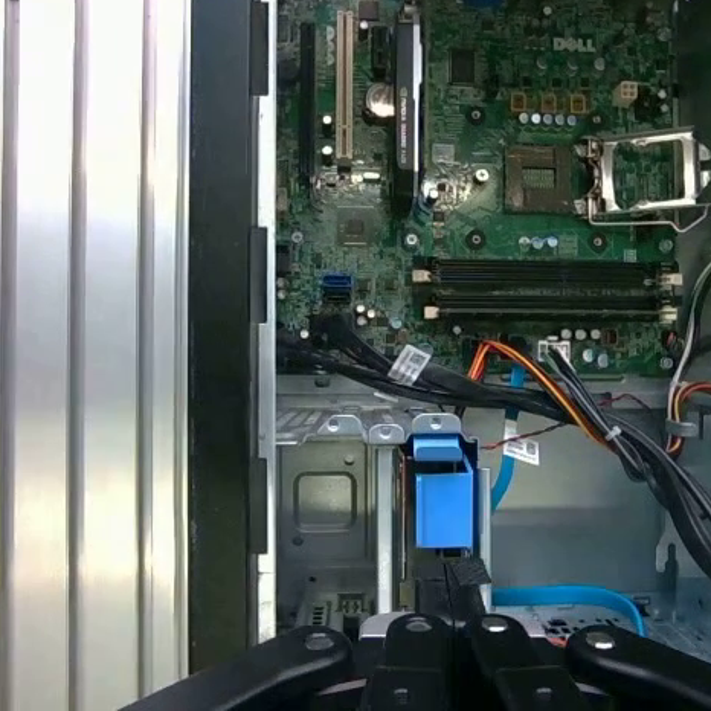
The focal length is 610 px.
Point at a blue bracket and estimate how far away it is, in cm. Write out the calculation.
Location: (446, 493)
Opposite edges: (442, 436), (447, 549)
Span in pixels = √((447 − 442)² + (549 − 436)²) = 113 px
Real span ≈ 4.0 cm
Depth = focal length × real span / span in pixels = 610 × 4.0 / 113 = 21.6 cm
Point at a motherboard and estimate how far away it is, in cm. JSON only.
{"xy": [443, 101], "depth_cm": 36.1}
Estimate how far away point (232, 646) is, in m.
0.19
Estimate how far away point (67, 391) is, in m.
0.35
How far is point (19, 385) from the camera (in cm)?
35.2
